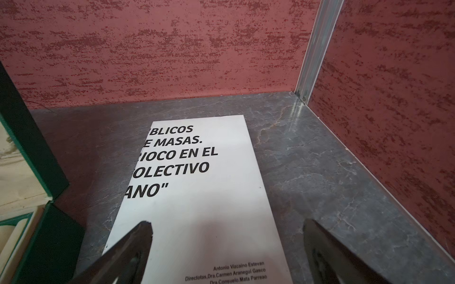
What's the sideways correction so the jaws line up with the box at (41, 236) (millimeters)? From here, 154 millimeters left.
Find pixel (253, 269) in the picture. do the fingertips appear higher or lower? The fingertips are higher in the picture.
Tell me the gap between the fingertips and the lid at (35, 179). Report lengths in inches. Something like 8 inches.
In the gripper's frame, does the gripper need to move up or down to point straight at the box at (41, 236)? It's down in the gripper's frame.
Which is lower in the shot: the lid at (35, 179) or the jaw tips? In the shot, the jaw tips appear lower than the lid at (35, 179).
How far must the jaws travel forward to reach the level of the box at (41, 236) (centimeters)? Around 2 centimeters to go.
